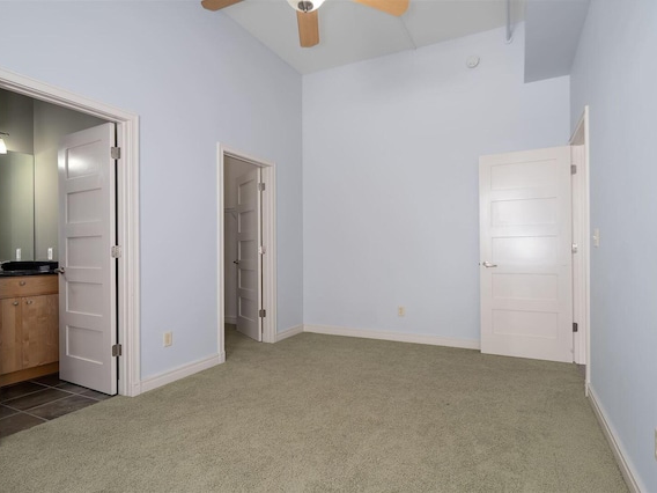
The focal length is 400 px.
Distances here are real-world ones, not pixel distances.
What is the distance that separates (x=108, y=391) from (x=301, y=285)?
256 centimetres

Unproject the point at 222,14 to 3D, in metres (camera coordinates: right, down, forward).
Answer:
(-1.02, -2.25, 3.88)

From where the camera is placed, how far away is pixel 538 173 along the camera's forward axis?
12.3 ft

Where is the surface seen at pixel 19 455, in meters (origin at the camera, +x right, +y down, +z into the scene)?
(-1.64, 1.11, 2.17)

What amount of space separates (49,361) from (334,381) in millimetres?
2552

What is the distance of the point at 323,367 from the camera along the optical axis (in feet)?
12.0

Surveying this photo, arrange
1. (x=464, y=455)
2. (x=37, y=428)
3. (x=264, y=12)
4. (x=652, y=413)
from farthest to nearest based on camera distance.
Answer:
(x=264, y=12), (x=37, y=428), (x=464, y=455), (x=652, y=413)

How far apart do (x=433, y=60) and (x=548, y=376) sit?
3.48 meters

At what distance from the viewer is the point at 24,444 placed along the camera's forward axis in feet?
7.49

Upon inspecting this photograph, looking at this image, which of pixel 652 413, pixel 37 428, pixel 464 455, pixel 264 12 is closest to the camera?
pixel 652 413

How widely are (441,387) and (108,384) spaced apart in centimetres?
255

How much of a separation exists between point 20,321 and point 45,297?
253mm

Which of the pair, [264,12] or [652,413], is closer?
[652,413]

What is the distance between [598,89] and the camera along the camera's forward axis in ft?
8.18

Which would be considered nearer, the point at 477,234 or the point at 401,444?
the point at 401,444

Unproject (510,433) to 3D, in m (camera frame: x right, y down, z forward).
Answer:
(1.07, 1.10, 2.28)

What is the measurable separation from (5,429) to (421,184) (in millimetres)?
4075

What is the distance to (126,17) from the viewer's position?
2970 mm

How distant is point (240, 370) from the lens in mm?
3578

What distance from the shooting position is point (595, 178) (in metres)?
2.59

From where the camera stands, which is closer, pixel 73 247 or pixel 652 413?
pixel 652 413

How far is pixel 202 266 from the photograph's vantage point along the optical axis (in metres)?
3.67

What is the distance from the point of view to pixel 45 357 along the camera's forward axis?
141 inches
